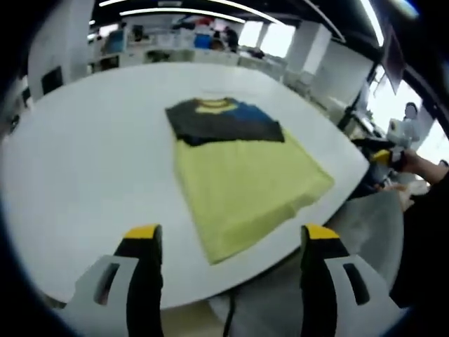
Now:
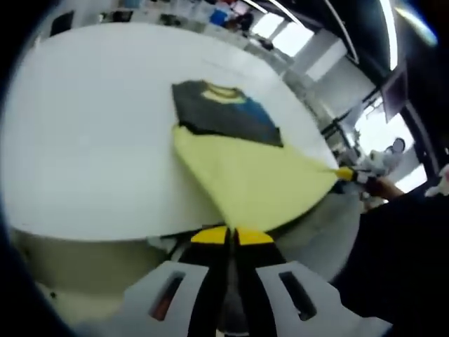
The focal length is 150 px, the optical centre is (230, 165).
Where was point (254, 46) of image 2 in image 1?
[245, 59]
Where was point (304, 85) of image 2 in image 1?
[304, 81]
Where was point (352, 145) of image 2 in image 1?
[371, 129]
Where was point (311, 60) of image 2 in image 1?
[302, 54]
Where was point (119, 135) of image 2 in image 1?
[130, 201]
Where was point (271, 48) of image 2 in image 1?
[263, 56]
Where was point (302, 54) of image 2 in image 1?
[292, 52]
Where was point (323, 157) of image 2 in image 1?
[348, 154]
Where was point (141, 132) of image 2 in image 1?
[152, 192]
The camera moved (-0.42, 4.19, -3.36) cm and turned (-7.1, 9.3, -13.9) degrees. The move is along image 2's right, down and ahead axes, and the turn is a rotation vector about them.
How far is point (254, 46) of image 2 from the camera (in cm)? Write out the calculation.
Same point in image 1: (245, 59)
Lens distortion: too large to triangulate
Depth ≈ 207.3 cm
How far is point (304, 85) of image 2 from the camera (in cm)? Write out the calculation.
Same point in image 1: (304, 81)
Lens distortion: too large to triangulate
Depth ≈ 308.7 cm
